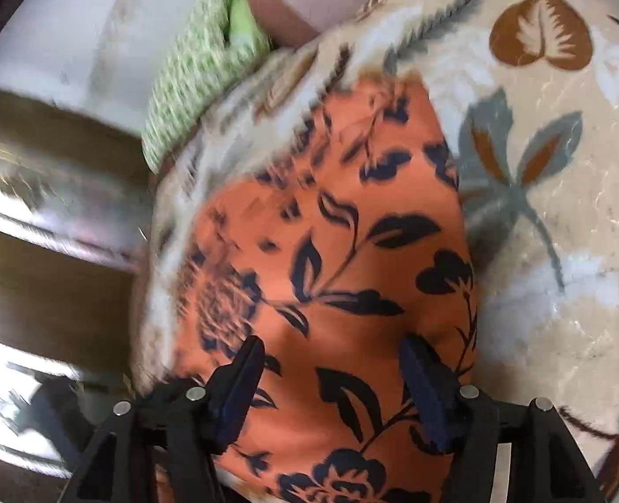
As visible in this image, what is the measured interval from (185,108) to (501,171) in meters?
0.622

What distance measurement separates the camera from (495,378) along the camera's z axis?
0.319 ft

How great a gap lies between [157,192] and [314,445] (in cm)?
71.5

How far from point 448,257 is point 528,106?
0.136 metres

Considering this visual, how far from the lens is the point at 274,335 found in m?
0.147

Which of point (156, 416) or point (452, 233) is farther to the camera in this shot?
point (452, 233)

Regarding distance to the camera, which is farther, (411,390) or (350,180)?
(350,180)

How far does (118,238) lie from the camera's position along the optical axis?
912mm

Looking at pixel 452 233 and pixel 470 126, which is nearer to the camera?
pixel 452 233

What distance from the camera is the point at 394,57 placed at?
8.77 inches

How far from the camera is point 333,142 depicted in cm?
16.9

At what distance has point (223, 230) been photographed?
0.755ft

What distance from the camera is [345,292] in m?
0.125

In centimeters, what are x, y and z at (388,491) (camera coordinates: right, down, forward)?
(3.3, 10.5, 8.0)

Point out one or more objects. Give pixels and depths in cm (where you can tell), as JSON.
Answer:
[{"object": "garment", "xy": [346, 230], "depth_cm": 13.7}, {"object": "blanket", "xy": [566, 177]}]

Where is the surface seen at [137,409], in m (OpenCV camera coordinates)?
(-0.059, 0.051, 0.065)

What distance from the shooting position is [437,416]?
0.203 feet

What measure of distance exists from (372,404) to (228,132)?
51.2cm
